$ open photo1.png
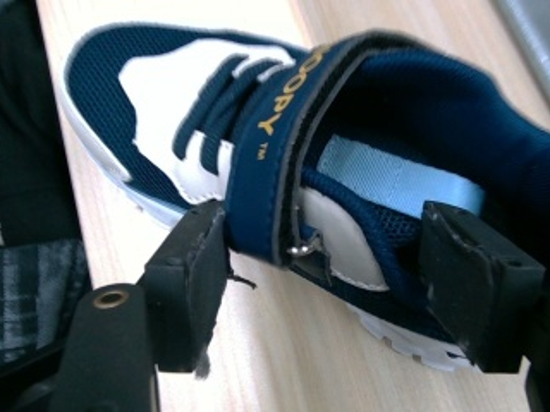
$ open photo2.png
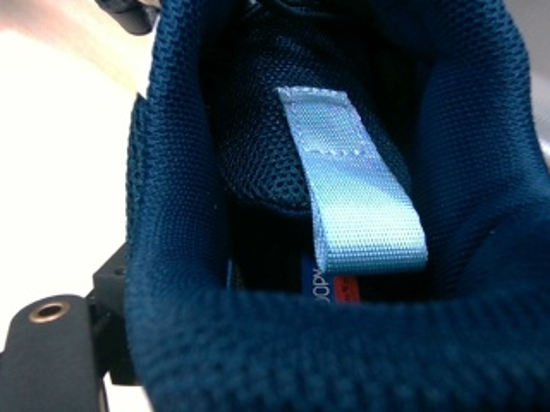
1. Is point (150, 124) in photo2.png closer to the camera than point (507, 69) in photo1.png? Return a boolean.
true
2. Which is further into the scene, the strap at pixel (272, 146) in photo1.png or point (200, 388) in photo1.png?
point (200, 388) in photo1.png
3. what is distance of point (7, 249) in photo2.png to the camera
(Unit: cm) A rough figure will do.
approx. 16 cm
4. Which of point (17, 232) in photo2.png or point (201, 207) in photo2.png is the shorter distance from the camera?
point (201, 207) in photo2.png
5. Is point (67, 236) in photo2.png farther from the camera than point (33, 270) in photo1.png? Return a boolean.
false
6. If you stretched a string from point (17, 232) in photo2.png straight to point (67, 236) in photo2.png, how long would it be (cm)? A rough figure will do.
approx. 2 cm
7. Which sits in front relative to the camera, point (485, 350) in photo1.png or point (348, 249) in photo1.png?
point (485, 350) in photo1.png
